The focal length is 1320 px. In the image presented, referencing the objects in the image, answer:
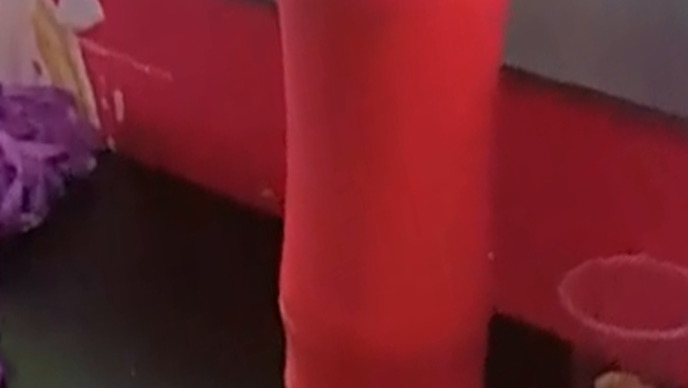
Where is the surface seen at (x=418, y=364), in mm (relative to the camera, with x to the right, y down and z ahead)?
(25, 57, 445)

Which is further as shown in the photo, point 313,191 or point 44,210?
point 44,210

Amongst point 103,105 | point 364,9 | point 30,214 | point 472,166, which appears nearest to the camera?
point 364,9

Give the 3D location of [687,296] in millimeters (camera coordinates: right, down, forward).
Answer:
(117, 35, 454)

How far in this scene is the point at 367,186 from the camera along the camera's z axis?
414 millimetres

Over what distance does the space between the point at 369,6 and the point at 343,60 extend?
0.019 m

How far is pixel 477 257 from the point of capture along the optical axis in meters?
0.439

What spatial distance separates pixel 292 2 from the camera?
1.286 ft

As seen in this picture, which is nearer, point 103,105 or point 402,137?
point 402,137

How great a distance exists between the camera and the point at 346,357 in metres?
0.443

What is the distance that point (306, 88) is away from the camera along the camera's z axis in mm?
402

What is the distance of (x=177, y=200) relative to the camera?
624mm

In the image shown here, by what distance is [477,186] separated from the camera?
0.432 meters

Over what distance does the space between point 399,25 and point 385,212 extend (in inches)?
2.50

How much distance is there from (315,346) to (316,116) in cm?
8.4

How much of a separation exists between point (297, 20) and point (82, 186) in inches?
9.89

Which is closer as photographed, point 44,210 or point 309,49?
point 309,49

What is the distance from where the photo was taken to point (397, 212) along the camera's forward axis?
16.56 inches

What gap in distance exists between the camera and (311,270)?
43.4cm

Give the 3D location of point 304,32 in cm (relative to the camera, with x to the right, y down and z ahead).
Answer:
(-1.2, -4.8, 39.2)

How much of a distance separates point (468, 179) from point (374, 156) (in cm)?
3.7

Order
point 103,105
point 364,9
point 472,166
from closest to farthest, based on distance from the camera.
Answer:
point 364,9
point 472,166
point 103,105

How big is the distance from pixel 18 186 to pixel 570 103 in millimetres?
266
